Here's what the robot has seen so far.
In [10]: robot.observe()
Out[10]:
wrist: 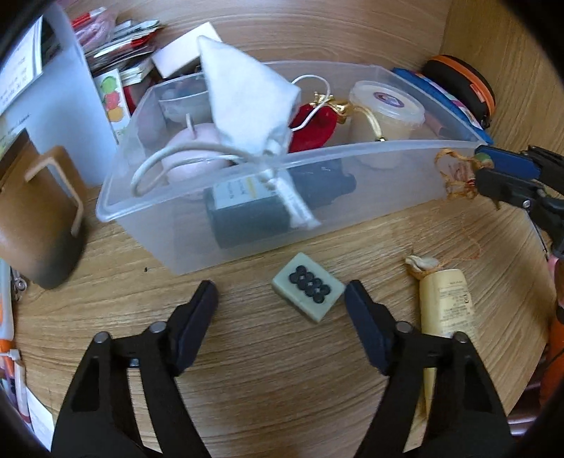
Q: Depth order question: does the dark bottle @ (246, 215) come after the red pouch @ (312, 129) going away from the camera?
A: nope
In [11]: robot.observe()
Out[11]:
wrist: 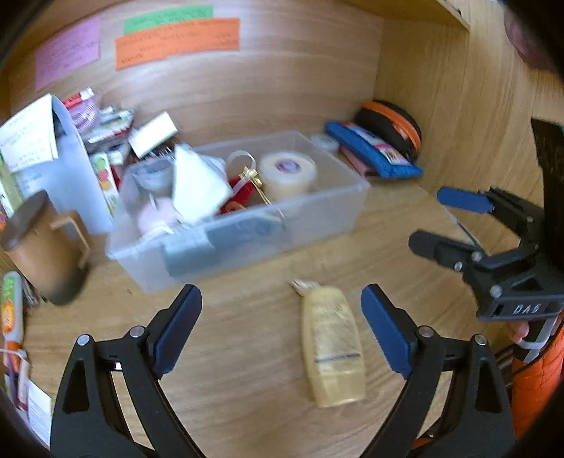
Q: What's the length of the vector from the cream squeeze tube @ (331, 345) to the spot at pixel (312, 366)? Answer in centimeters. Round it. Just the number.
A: 2
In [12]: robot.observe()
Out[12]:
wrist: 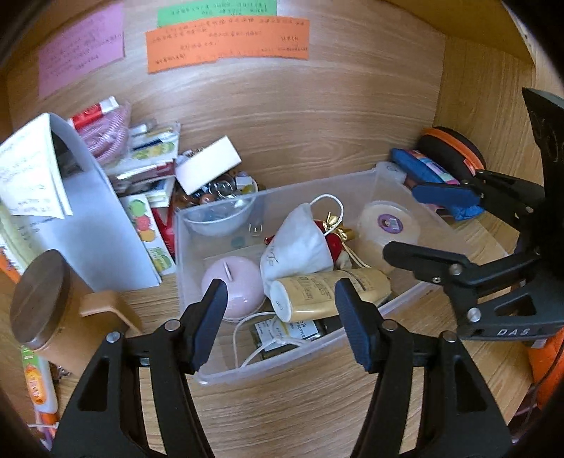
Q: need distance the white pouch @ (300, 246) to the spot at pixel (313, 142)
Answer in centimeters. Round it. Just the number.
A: 22
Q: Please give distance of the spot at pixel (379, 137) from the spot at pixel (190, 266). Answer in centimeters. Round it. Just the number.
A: 37
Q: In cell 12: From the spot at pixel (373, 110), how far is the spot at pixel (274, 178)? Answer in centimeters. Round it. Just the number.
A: 21
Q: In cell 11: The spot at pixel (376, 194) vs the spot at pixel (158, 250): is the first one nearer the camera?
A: nope
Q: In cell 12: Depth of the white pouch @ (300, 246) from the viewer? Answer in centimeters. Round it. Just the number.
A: 16
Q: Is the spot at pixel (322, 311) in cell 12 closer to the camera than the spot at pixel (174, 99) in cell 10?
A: yep
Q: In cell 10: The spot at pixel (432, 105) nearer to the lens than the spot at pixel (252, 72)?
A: nope
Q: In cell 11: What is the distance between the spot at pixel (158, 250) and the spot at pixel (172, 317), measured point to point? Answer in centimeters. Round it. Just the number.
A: 10
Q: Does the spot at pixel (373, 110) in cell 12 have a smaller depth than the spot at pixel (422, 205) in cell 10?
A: nope
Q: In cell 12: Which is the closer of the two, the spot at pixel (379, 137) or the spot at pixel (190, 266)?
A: spot at pixel (190, 266)
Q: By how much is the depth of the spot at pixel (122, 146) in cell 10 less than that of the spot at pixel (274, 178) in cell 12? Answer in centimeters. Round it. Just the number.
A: 25
